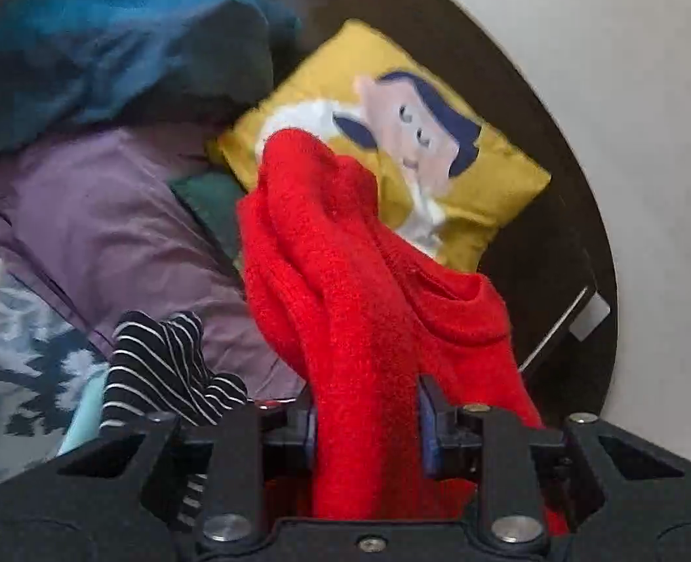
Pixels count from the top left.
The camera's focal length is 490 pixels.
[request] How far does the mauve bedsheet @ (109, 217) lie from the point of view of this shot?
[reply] About 41.4 cm
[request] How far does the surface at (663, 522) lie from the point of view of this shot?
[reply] About 5.2 cm
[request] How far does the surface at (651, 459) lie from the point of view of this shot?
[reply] About 7.2 cm
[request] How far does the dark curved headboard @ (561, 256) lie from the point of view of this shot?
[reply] About 70.3 cm
